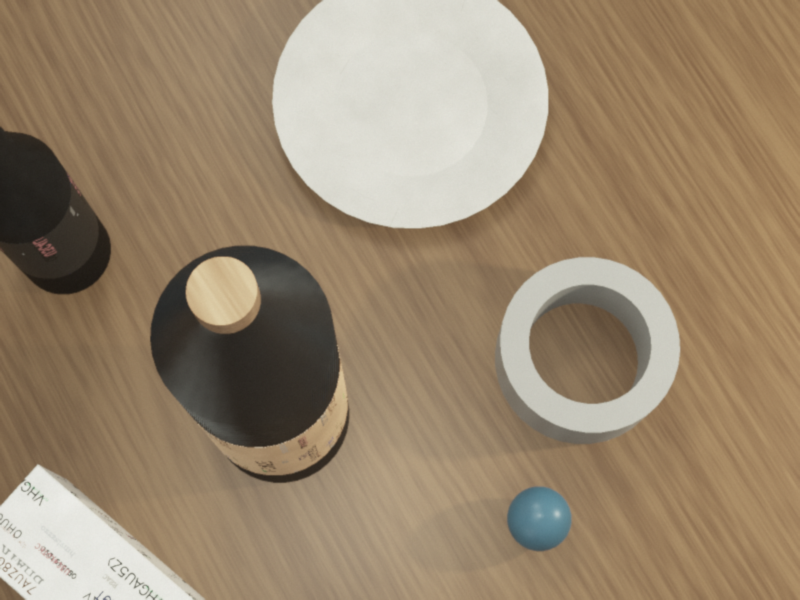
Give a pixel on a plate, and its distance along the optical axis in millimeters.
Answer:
(410, 107), 920 millimeters

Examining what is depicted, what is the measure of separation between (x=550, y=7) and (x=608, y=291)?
22.2 cm

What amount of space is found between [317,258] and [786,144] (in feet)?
1.079

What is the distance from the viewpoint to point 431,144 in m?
0.913

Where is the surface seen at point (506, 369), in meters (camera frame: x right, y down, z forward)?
(0.066, 0.043, 0.829)

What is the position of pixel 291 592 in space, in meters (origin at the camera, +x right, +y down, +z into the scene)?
(-0.068, 0.183, 0.842)

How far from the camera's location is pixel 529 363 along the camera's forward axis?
83.0 centimetres

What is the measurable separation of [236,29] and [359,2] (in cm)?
8.8

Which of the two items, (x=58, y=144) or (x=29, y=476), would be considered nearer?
(x=29, y=476)

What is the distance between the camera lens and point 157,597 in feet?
2.521

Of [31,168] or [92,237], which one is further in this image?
[92,237]

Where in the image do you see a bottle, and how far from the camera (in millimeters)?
[254, 360], 603 millimeters

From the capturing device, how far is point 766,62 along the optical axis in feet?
3.063

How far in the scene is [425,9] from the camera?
3.056 feet

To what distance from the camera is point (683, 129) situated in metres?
0.921

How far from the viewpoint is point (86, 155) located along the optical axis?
0.915m

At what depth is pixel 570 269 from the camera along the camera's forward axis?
2.774 ft

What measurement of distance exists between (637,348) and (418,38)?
26.2cm
